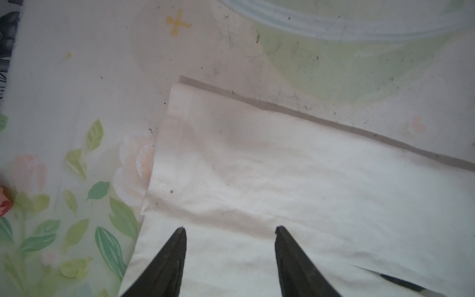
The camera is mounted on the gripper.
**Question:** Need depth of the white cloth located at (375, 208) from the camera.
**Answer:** 16.3 cm.

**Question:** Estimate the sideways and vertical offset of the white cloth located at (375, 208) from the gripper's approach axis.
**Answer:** Move the gripper 14.2 cm to the right and 3.9 cm down.

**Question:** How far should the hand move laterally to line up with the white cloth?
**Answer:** Something like 14.2 cm to the right.

